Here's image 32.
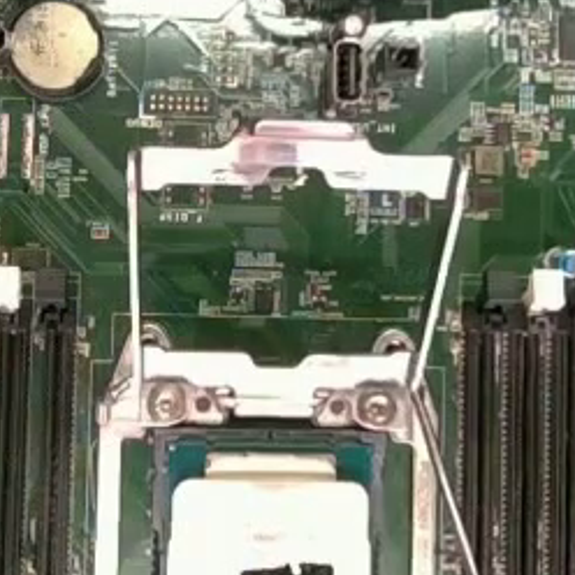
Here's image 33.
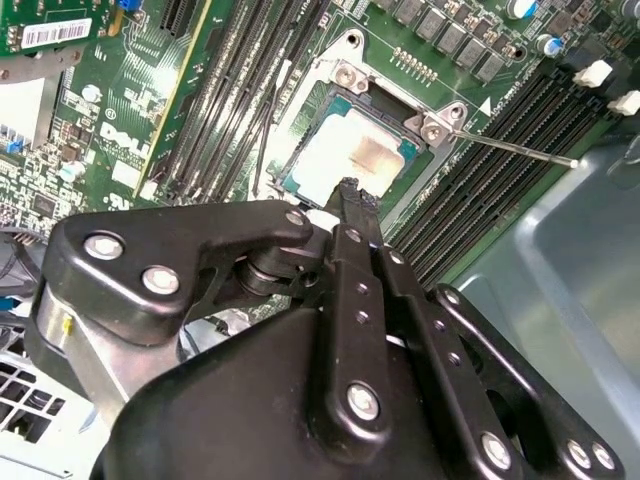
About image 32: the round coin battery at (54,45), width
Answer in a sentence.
The estimated width of the round coin battery at (54,45) is 2.2 cm.
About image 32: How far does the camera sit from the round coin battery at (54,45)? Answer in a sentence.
The round coin battery at (54,45) is at a depth of 20.4 cm.
